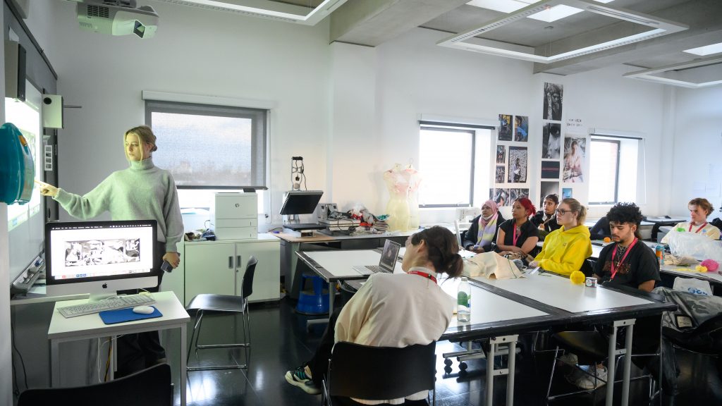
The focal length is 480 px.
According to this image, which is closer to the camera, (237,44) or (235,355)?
(235,355)

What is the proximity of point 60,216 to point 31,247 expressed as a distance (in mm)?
1751

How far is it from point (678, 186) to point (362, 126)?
241 inches

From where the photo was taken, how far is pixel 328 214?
5.53 m

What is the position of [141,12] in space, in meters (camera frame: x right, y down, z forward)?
(-1.43, -1.24, 3.13)

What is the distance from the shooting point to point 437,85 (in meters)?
6.51

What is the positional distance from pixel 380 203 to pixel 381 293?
4281mm

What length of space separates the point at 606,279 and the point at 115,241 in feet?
10.3

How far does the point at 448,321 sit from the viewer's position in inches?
77.2

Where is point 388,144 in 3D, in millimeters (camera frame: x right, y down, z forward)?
(359, -759, 6227)

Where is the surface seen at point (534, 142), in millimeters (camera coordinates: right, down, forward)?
(2615, -921, 7293)

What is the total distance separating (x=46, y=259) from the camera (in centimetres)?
230

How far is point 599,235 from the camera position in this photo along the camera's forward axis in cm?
661

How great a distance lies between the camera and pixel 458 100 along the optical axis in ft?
21.9

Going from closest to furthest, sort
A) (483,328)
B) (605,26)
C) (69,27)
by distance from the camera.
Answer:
(483,328)
(69,27)
(605,26)

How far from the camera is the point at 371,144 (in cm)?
599

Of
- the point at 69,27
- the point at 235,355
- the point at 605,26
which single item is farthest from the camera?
the point at 605,26

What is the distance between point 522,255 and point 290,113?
3024 mm

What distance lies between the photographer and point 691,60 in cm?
672

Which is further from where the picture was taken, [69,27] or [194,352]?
[69,27]

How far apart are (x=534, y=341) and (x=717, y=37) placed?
4.16m

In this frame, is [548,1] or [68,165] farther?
[68,165]

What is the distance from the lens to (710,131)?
797 centimetres
